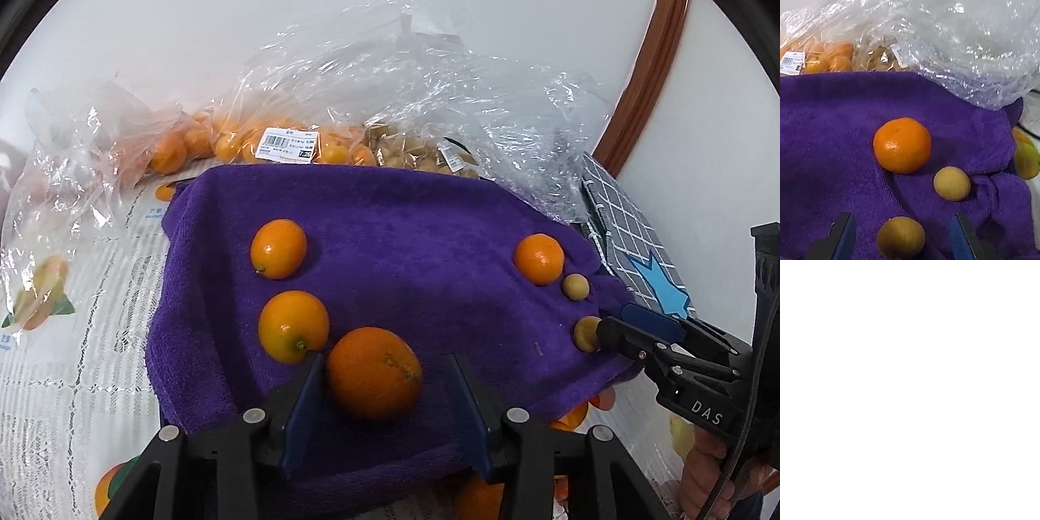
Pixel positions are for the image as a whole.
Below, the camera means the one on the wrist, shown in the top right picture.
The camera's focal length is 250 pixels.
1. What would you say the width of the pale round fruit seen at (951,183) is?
26 mm
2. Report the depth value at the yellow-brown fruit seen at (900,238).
130 mm
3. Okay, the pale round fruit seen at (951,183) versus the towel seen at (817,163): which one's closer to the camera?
The pale round fruit
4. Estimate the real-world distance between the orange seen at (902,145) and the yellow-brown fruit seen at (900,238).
66 mm
